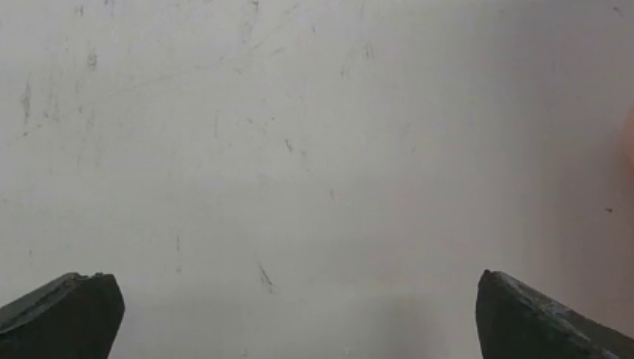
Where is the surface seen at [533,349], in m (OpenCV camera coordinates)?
(0.038, 0.030, 0.113)

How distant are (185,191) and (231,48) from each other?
5.6 cm

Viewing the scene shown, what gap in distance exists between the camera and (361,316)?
0.20 metres

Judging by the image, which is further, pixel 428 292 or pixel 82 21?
pixel 82 21

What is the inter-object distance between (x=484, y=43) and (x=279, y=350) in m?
0.13

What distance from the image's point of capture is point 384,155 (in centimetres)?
22.1

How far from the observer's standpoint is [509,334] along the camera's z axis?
5.00 inches

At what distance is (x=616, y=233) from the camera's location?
0.705 ft

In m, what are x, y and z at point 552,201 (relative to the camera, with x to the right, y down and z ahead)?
(0.078, 0.008, 0.218)

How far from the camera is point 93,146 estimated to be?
0.22m

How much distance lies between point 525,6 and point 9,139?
192 mm

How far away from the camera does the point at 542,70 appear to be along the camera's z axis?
0.776 feet

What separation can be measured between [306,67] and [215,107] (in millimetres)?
36

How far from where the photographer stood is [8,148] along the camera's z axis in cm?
21.7

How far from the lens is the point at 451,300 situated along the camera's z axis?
8.04 inches

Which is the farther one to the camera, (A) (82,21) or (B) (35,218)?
(A) (82,21)

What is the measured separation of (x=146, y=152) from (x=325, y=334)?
0.09 metres

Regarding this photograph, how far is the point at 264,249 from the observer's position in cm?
20.8

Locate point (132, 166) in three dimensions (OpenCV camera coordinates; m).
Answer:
(-0.062, -0.004, 0.216)

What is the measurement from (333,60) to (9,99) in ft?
0.38
